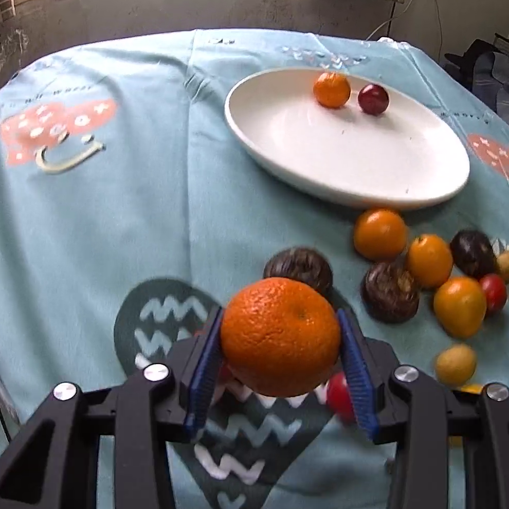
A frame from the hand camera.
<question>If I put my fingers on the left side of the orange at (x=278, y=327), from the camera's view, are they between the orange at (x=278, y=327) and the red fruit at (x=373, y=100)?</question>
<answer>No</answer>
<question>To touch the dark round fruit at (x=389, y=292), would the camera have to travel farther than the red fruit at (x=373, y=100) is from it?</question>
<answer>No</answer>
<question>Which side of the plate at (x=401, y=158) do I nudge, left or right, so it ends up farther from the middle of the image?</question>
<answer>Left</answer>
<question>In a camera frame with z pointing forward, is the z-offset from the red fruit at (x=373, y=100) to the dark round fruit at (x=389, y=292) positive or negative?</question>
<answer>Negative</answer>
